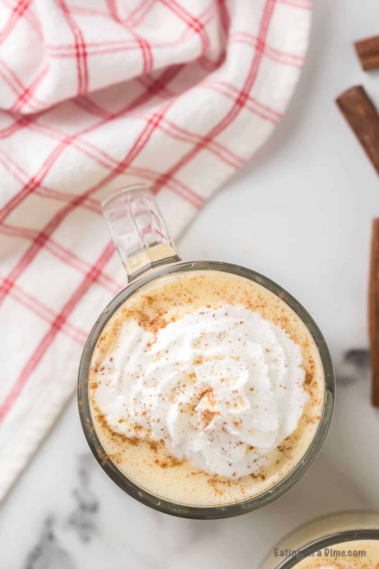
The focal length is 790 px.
The creamy beverage at (205, 388) has a depth from the camera of 25.1 cm.
The estimated depth of the mug handle at (137, 230) from the camera is 28.0 cm.
The camera's distance to the glass mug at (147, 269) comes out to 27.6 cm.
From the lens, the point at (335, 455) is about 30.2 cm away.
The camera's distance to the point at (29, 80) comes out to 29.9 cm.
The point at (298, 227) has a depth from the camera of 31.2 cm.
The range from the camera to the point at (359, 212) is 31.2 cm.
